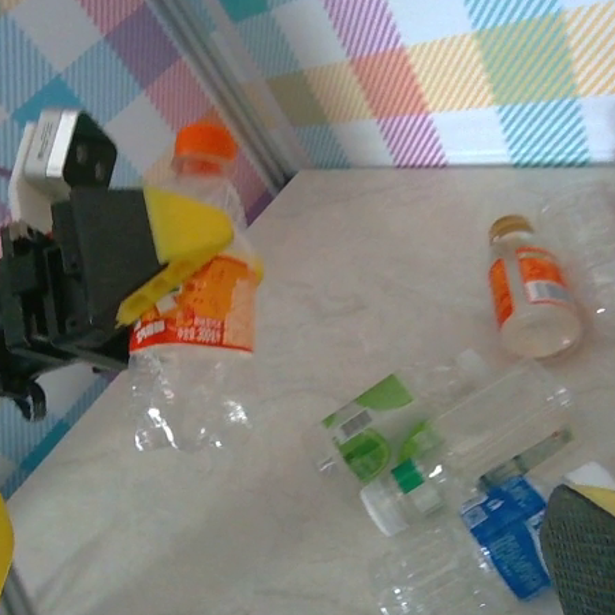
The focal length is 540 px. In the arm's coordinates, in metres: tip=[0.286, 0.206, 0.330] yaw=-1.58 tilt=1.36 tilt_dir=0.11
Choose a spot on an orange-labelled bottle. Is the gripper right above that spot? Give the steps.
Orange-labelled bottle: pixel (526, 297)
Going straight down, the gripper lands: below the picture
Error right in the picture ≈ 0.090 m
Error up in the picture ≈ 0.280 m
Picture right, in the arm's axes = (cos(yaw), sin(yaw)) = (cos(-1.58), sin(-1.58)) = (-0.009, -1.000)
Picture up, in the arm's axes = (-sin(yaw), cos(yaw)) = (1.000, -0.009)
Move = error right × picture right + error up × picture up = 0.090 × (-0.009, -1.000) + 0.280 × (1.000, -0.009) = (0.279, -0.093) m
Target = tip + move = (0.286, 0.206) + (0.279, -0.093) = (0.565, 0.113) m
Length of the move = √(0.279² + (-0.093)²) = 0.294 m
Lined up (within 0.02 m)? 0.294 ≥ 0.02, so no
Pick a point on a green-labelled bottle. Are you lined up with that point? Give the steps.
Green-labelled bottle: pixel (373, 407)
Going straight down, the gripper lands: below the picture
Error right in the picture ≈ -0.049 m
Error up in the picture ≈ 0.233 m
Picture right, in the arm's axes = (cos(yaw), sin(yaw)) = (cos(-1.58), sin(-1.58)) = (-0.009, -1.000)
Picture up, in the arm's axes = (-sin(yaw), cos(yaw)) = (1.000, -0.009)
Move = error right × picture right + error up × picture up = -0.049 × (-0.009, -1.000) + 0.233 × (1.000, -0.009) = (0.233, 0.047) m
Target = tip + move = (0.286, 0.206) + (0.233, 0.047) = (0.519, 0.253) m
Length of the move = √(0.233² + 0.047²) = 0.238 m
Lined up (within 0.02 m)? 0.238 ≥ 0.02, so no
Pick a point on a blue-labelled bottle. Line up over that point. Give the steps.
Blue-labelled bottle: pixel (507, 532)
Going straight down, the gripper lands: below the picture
Error right in the picture ≈ 0.017 m
Error up in the picture ≈ 0.108 m
Picture right, in the arm's axes = (cos(yaw), sin(yaw)) = (cos(-1.58), sin(-1.58)) = (-0.009, -1.000)
Picture up, in the arm's axes = (-sin(yaw), cos(yaw)) = (1.000, -0.009)
Move = error right × picture right + error up × picture up = 0.017 × (-0.009, -1.000) + 0.108 × (1.000, -0.009) = (0.108, -0.018) m
Target = tip + move = (0.286, 0.206) + (0.108, -0.018) = (0.394, 0.188) m
Length of the move = √(0.108² + (-0.018)²) = 0.109 m
Already lined up (within 0.02 m)? 0.109 ≥ 0.02, so no
